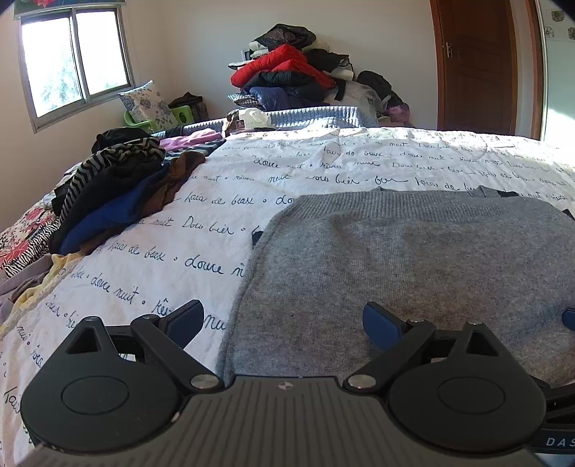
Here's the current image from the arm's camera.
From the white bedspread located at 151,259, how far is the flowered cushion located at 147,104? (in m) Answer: about 2.13m
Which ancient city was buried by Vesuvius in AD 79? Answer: Pompeii was buried by the eruption of Vesuvius in AD 79.
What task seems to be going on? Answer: Folding or sorting clothes
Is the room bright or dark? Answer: Bright
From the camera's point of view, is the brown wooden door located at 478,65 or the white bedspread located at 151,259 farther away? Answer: the brown wooden door
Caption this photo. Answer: A grey garment lies on a bed in front of a black gripper, with piles of clothes around it.
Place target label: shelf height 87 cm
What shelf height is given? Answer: The shelf height given is 87 cm.
